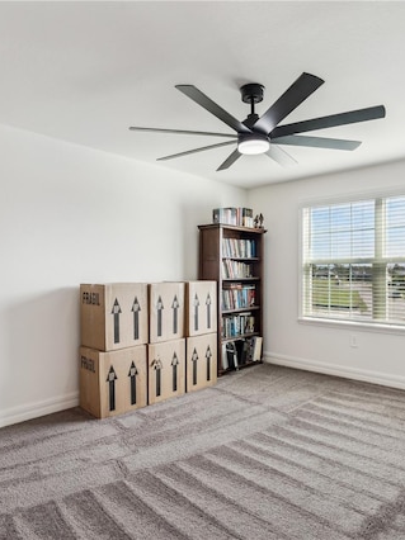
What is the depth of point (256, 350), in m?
4.730
